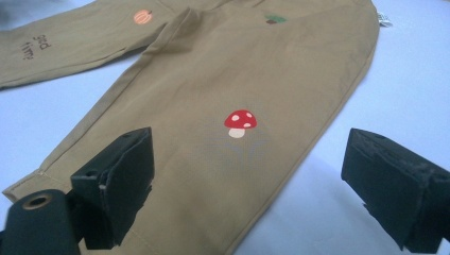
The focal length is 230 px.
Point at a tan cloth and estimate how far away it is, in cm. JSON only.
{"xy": [263, 61], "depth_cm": 22.3}
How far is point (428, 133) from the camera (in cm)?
16.2
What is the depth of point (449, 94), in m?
0.186
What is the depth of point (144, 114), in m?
0.186
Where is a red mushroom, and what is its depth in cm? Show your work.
Pixel: (241, 120)
Edge pixels: (229, 130), (252, 113)
Size in the image = √((252 − 229)² + (130 − 113)²) = 29 px
Actual size ≈ 2.3 cm
Depth = focal length × actual size / size in the image = 230 × 2.3 / 29 = 18.2 cm
